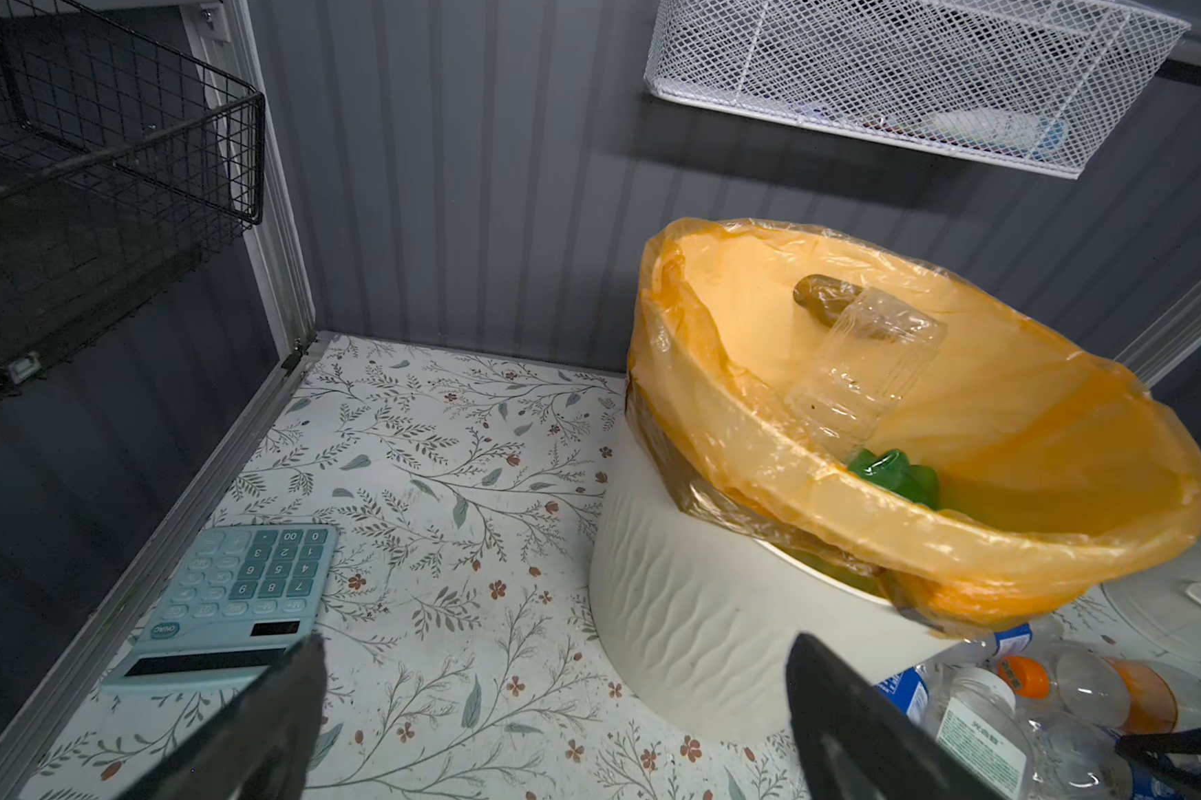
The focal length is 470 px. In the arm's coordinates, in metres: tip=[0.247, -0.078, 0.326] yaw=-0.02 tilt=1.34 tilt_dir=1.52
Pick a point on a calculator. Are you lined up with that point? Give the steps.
Calculator: at (242, 600)
Where the gripper would land, going straight down: below the image
Error right in the image ≈ -0.213 m
Error up in the image ≈ 0.154 m
Image right, in the arm's axes = (cos(yaw), sin(yaw)) = (cos(-0.02), sin(-0.02)) = (1.000, -0.020)
Image up, in the arm's axes = (-sin(yaw), cos(yaw)) = (0.020, 1.000)
Move = error right × image right + error up × image up = -0.213 × (1.000, -0.020) + 0.154 × (0.020, 1.000) = (-0.210, 0.158) m
New position = tip + move = (0.247, -0.078) + (-0.210, 0.158) = (0.037, 0.080) m
Distance to move = √((-0.210)² + 0.158²) = 0.263 m
Lined up (within 0.02 m)? 0.263 ≥ 0.02, so no
